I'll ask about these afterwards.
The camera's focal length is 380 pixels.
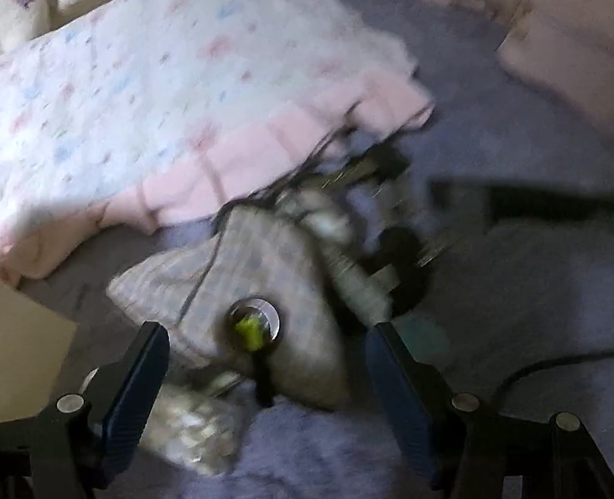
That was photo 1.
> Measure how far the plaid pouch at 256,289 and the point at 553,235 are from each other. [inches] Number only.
7.0
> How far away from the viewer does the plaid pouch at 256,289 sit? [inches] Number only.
6.0
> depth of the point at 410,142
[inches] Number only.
10.1
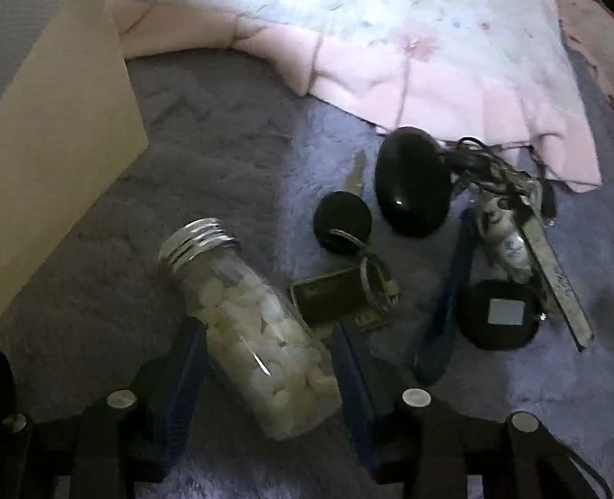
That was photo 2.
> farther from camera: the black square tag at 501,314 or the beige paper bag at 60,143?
black square tag
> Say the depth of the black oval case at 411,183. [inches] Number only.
6.9
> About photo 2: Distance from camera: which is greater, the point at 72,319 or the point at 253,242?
point at 253,242
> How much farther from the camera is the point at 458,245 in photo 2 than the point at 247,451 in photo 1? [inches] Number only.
1.1
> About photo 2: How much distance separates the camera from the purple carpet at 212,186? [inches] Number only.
6.4
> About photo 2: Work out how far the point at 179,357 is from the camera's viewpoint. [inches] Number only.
3.7
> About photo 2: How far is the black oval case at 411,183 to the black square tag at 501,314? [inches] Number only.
3.1
